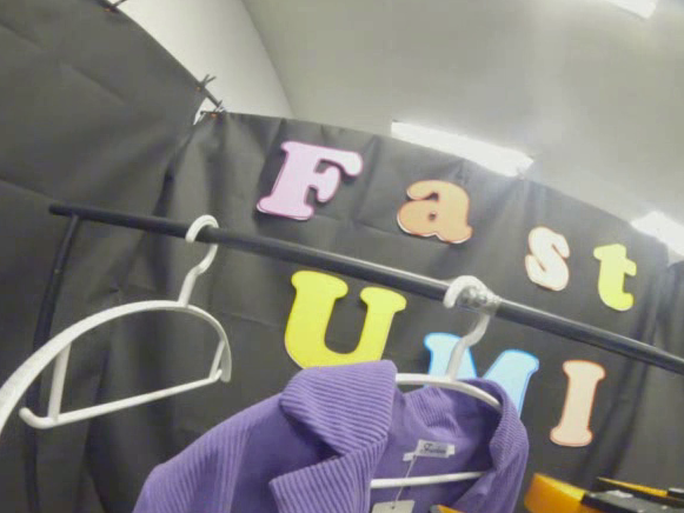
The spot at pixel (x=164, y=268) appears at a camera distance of 103.6 cm.
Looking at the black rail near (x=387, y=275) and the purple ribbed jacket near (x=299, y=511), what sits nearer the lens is the purple ribbed jacket.
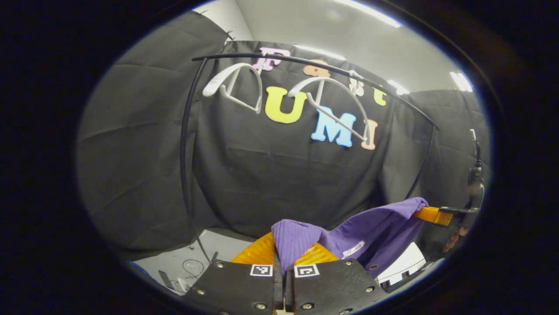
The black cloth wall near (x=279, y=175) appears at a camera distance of 104.7 cm.
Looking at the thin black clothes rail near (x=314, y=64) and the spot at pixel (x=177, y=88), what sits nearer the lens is the thin black clothes rail near (x=314, y=64).
